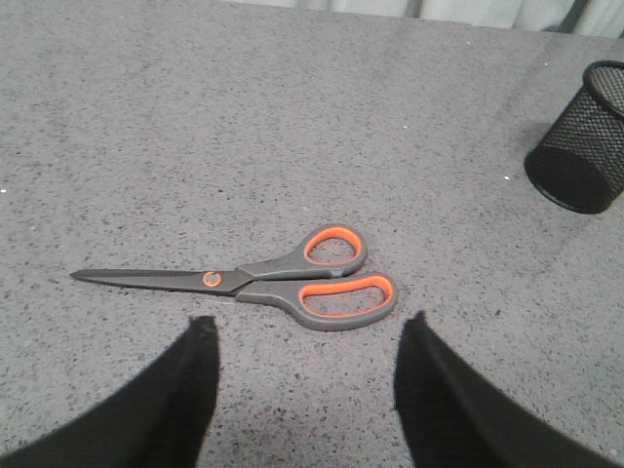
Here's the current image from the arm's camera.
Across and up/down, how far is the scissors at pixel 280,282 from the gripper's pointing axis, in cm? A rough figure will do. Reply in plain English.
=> The alignment correction needed for the scissors at pixel 280,282 in the end effector's frame is 2 cm to the left and 8 cm down.
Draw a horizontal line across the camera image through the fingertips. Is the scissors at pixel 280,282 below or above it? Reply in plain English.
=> The scissors at pixel 280,282 appears above the fingertips in the camera image.
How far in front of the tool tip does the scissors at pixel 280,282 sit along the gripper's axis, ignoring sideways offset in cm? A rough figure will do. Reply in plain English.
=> The approach-axis offset between the TCP and the scissors at pixel 280,282 is 17 cm.
